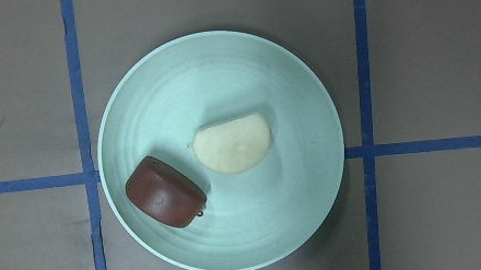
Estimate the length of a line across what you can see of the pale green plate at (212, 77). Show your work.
Physical size: about 20.0 cm
Edges: (98, 152), (343, 152)
Size in the image = 343 - 98 = 245 px
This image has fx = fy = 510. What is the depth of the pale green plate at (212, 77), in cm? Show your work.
Depth = focal length * physical size / size in the image = 510 * 20.0 / 245 = 41.6 cm
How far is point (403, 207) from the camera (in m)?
0.445
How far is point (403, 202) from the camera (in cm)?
44.5
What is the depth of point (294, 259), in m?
0.451
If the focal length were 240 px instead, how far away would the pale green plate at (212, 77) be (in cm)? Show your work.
Depth = focal length * physical size / size in the image = 240 * 20.0 / 245 = 19.6 cm
